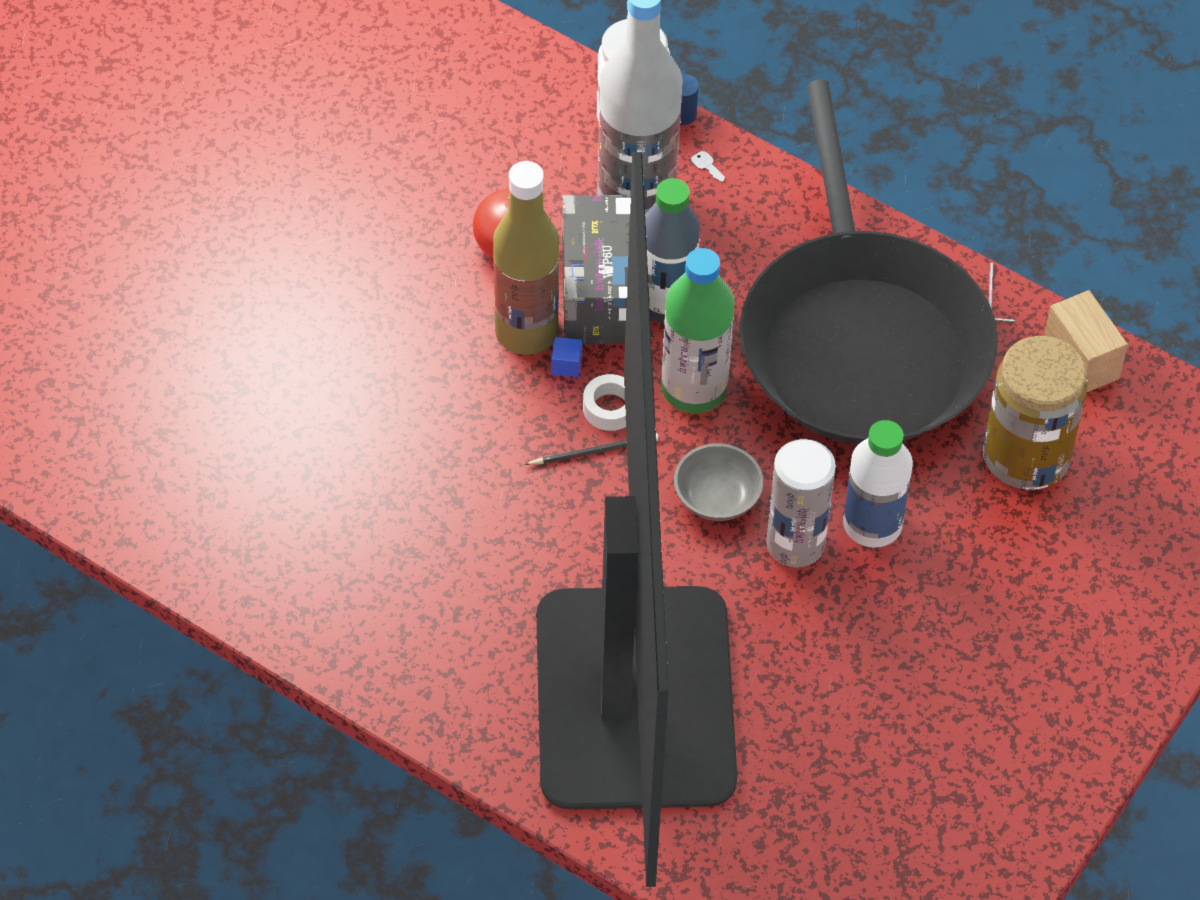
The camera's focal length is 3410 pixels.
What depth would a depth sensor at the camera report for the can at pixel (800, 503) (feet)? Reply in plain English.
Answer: The z-distance from the camera to the can at pixel (800, 503) is 9.8 feet.
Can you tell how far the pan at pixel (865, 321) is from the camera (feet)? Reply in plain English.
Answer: The pan at pixel (865, 321) sits 10.6 feet from the camera.
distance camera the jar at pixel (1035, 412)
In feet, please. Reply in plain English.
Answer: The depth at the jar at pixel (1035, 412) is 9.9 feet.
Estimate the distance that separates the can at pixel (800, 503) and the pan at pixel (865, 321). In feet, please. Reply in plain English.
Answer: A straight line from the can at pixel (800, 503) to the pan at pixel (865, 321) would be 1.0 feet long.
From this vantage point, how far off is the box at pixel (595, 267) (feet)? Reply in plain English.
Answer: From the lens, the box at pixel (595, 267) is about 10.4 feet away.
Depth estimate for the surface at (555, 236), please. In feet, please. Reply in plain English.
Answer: Relative to the camera, the surface at (555, 236) sits at a depth of 10.2 feet.
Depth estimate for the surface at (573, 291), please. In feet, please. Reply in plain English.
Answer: The z-distance from the camera to the surface at (573, 291) is 10.3 feet.
